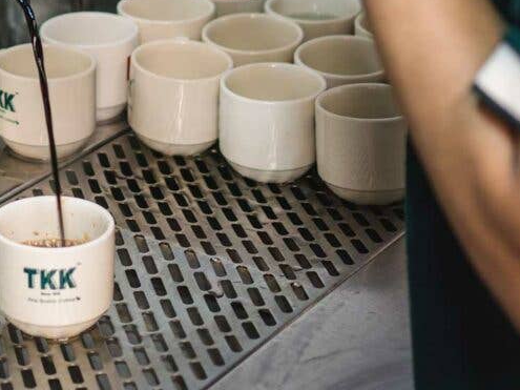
The white ceramic cup located at 49,269 appears at a camera distance of 1.20 m.
